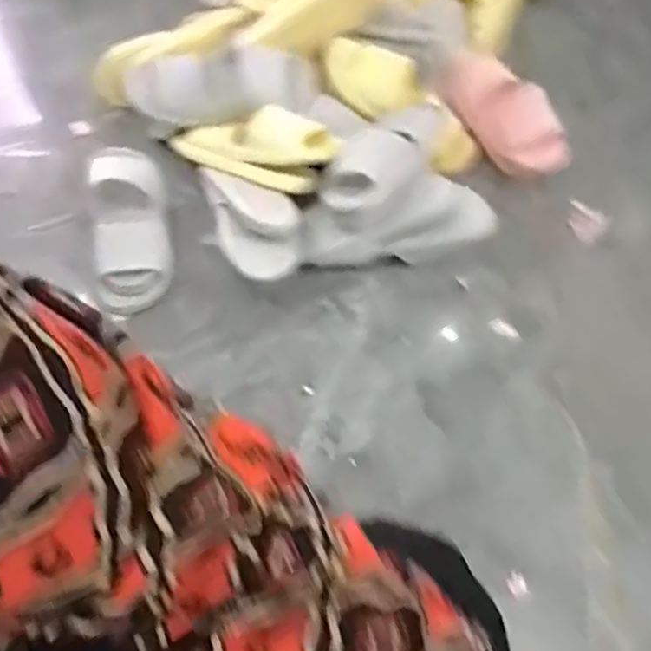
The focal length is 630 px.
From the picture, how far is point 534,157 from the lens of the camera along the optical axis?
105.6 cm

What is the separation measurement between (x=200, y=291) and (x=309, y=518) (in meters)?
0.677

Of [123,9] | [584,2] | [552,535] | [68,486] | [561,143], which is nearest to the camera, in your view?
[68,486]

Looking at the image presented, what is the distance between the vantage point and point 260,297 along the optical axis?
0.893 meters

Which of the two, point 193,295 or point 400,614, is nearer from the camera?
point 400,614

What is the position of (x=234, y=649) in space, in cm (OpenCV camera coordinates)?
(-3.4, 12.3, 23.5)

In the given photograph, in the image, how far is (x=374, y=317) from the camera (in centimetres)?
90.0

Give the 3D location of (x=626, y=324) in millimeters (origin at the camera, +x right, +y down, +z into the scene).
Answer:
(403, -1, 838)

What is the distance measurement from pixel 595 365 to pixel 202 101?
724 millimetres

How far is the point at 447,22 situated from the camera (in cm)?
118.0

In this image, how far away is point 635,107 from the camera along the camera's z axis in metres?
1.225

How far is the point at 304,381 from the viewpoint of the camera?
836 mm

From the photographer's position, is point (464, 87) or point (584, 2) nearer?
point (464, 87)

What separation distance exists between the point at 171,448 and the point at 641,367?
76.4 centimetres

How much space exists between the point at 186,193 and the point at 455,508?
63.1cm

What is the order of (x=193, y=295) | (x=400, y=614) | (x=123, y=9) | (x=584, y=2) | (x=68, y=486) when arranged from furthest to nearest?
(x=584, y=2), (x=123, y=9), (x=193, y=295), (x=400, y=614), (x=68, y=486)

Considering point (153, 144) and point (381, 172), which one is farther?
point (153, 144)

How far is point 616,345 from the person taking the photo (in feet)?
2.744

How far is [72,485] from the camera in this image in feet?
0.574

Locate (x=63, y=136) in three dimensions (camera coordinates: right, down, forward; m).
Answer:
(-0.464, -0.335, 1.116)

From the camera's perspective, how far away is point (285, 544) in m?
0.240

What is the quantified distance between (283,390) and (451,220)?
334 mm

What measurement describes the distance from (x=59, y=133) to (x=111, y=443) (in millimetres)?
1098
